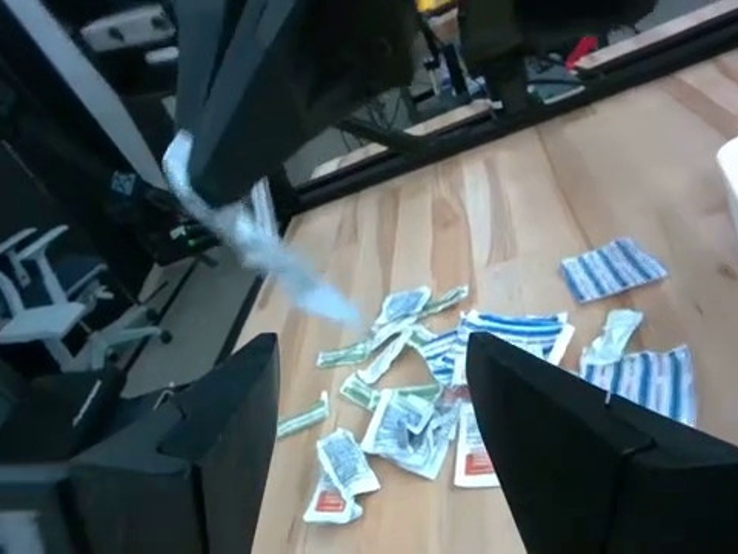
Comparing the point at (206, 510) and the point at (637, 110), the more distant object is the point at (637, 110).
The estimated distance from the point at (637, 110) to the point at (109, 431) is 1182 mm.
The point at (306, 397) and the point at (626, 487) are 395 mm apart.
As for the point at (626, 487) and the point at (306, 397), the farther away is the point at (306, 397).
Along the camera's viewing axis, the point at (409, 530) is 305 mm out.
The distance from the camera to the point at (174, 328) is 2724 mm.
